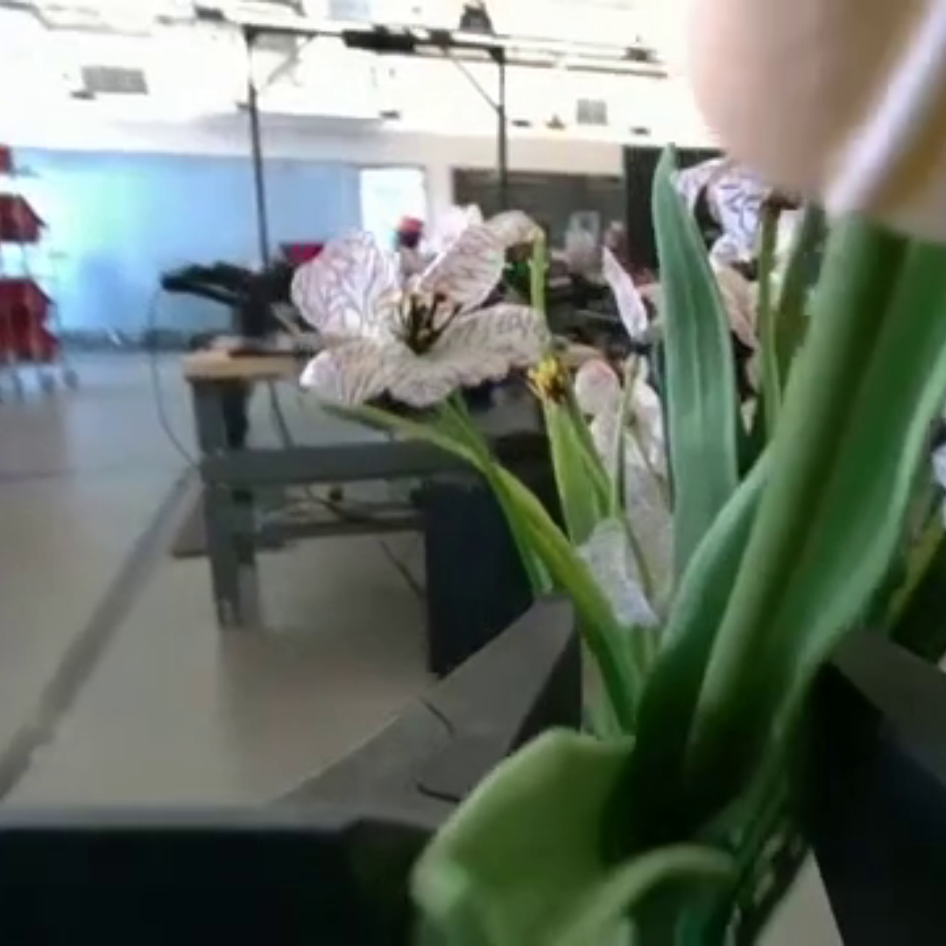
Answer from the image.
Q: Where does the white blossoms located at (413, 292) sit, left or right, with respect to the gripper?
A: Left, that's it.
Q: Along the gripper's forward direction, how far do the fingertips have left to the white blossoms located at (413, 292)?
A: Still 3.0 cm.
